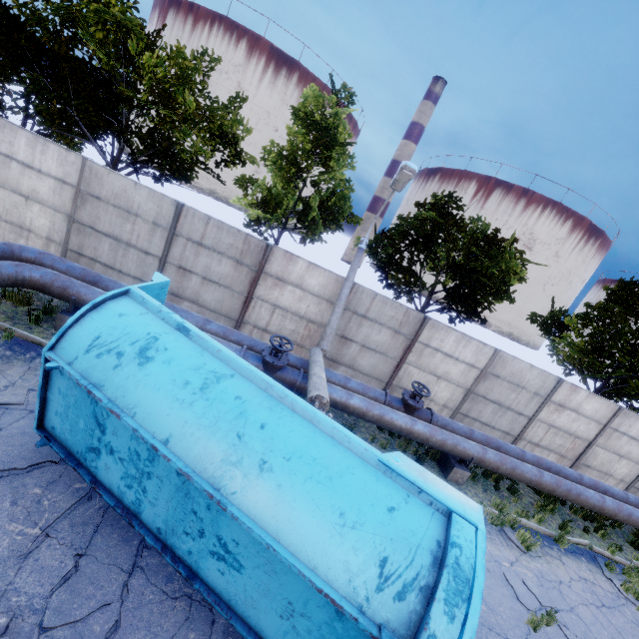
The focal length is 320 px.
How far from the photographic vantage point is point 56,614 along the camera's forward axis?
11.4 ft

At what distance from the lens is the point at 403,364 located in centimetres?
1150

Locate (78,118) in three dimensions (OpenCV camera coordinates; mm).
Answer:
(-9280, -7743, 12297)

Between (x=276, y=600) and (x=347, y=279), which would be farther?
(x=347, y=279)

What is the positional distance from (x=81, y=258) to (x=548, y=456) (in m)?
18.6

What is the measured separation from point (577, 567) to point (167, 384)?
11176 millimetres

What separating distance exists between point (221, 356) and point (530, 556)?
30.0ft

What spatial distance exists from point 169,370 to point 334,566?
284 cm

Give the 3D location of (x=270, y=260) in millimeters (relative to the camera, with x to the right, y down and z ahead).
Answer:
(-1593, -1915, 10297)

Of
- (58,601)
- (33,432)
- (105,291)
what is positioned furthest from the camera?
(105,291)

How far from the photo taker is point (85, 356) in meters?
4.10

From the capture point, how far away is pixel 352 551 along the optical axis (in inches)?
122

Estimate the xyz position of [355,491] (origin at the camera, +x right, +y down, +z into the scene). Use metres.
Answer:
(0.39, 1.85, 3.44)

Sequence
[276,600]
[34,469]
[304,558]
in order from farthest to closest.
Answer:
[34,469] > [276,600] > [304,558]

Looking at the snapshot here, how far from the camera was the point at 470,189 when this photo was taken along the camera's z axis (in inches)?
2958

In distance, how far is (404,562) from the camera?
3072 millimetres

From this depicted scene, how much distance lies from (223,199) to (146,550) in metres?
72.7

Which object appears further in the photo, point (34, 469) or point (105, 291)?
point (105, 291)

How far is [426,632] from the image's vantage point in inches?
107

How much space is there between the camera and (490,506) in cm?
909

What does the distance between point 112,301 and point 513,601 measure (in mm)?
9285

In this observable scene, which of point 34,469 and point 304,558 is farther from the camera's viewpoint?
point 34,469

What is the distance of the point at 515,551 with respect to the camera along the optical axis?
25.6ft
